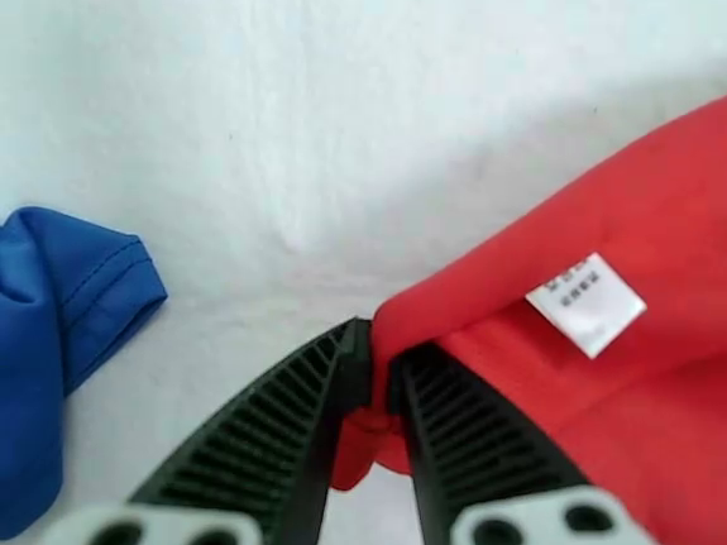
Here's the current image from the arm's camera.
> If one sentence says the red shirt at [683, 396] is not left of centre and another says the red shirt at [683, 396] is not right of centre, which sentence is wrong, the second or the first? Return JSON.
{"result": "the second"}
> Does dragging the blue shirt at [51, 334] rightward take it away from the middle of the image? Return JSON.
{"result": "no"}
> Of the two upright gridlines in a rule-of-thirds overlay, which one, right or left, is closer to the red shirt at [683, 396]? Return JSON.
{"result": "right"}
